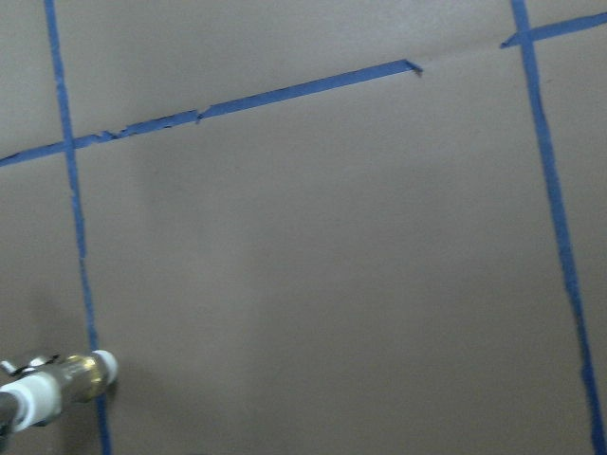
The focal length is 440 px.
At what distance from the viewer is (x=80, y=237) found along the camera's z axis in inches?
15.61

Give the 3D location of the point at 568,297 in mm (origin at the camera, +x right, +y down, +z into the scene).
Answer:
(196, 53, 325)

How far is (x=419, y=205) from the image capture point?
0.35 meters

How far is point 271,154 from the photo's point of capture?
0.37 m

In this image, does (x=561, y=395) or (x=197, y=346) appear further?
(x=197, y=346)

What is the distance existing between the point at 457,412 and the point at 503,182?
7.09 inches

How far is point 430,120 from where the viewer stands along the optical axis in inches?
13.63

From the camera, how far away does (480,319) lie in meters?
0.34

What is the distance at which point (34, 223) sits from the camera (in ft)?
1.33

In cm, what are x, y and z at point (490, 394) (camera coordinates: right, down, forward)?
(14.1, 12.8, 33.3)

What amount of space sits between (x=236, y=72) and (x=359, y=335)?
24.2 cm

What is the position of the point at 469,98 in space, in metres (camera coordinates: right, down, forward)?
(0.128, -0.100, 0.342)

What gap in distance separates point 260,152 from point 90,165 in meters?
0.16

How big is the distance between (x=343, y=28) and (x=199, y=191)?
0.18 metres

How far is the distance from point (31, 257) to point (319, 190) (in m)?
0.27

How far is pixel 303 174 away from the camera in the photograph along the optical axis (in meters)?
0.36

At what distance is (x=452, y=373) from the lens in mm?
338

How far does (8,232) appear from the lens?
40.9 cm

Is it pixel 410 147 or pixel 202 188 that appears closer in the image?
pixel 410 147

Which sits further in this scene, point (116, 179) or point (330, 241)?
point (116, 179)

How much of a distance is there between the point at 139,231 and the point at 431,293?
0.828 feet
